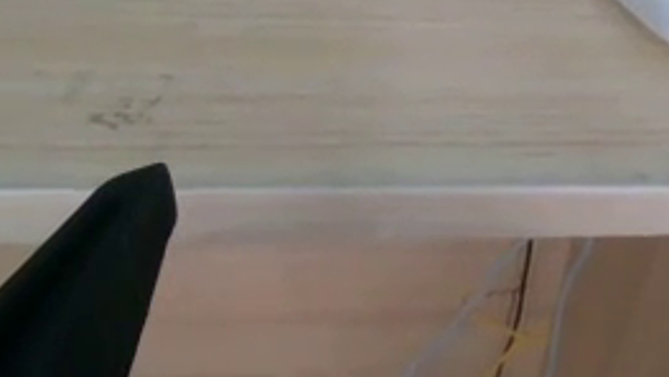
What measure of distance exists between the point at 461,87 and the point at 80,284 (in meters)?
0.174

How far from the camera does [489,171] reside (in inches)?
8.80

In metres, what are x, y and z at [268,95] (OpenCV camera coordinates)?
(-0.020, -0.027, 0.253)

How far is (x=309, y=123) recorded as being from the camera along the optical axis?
0.243 metres

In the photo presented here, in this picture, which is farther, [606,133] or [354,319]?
[354,319]

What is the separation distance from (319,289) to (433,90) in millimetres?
666

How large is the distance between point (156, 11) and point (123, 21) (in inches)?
0.46

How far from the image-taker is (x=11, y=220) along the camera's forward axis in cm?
22.3

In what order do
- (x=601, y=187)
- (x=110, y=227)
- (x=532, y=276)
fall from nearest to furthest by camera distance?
(x=110, y=227) < (x=601, y=187) < (x=532, y=276)

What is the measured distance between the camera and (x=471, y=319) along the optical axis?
36.88 inches

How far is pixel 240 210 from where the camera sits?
0.724 feet

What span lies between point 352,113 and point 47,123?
0.282 feet

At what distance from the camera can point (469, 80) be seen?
0.259 metres

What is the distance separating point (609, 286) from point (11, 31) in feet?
1.986

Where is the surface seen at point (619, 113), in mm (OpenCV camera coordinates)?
(85, -22, 244)

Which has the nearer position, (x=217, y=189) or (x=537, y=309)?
(x=217, y=189)

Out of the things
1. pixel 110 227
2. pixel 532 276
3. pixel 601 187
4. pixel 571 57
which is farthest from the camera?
pixel 532 276

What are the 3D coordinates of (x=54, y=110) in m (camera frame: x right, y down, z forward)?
(-0.080, -0.022, 0.249)

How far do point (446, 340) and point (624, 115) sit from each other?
0.748m

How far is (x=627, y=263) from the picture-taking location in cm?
70.9

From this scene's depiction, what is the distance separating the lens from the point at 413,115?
0.802 feet

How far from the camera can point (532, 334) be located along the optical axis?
94.4 cm

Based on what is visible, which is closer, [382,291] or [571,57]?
[571,57]
